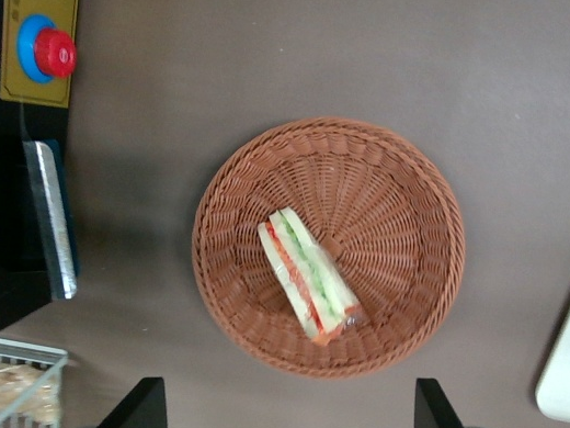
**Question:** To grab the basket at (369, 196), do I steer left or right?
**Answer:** Right

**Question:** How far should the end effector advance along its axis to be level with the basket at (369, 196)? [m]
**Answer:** About 0.326 metres

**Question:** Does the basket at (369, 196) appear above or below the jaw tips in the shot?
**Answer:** Above

